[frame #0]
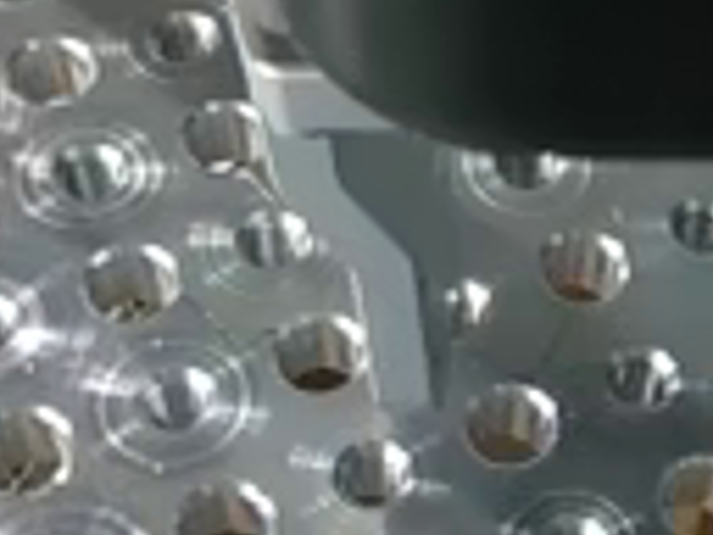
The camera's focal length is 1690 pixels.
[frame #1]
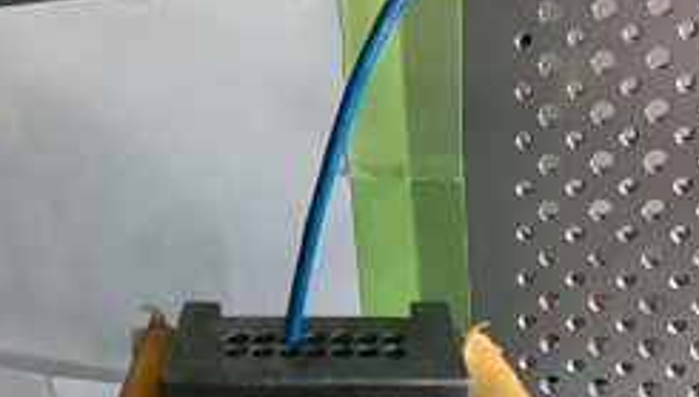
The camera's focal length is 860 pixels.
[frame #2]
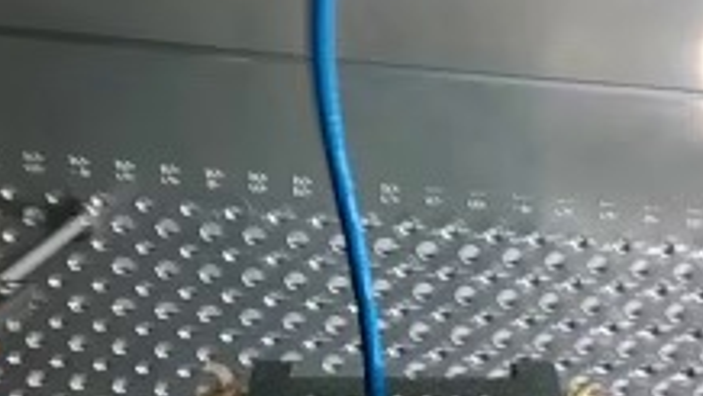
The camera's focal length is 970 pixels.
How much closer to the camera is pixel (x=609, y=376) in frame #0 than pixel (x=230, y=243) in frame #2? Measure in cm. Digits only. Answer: 28.3
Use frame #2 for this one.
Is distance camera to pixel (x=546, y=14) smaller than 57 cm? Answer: Yes.
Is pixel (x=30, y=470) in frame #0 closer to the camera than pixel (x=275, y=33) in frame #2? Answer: Yes.
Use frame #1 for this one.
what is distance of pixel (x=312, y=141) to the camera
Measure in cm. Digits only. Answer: 38.5
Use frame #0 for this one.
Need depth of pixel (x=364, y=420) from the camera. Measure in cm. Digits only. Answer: 16.4
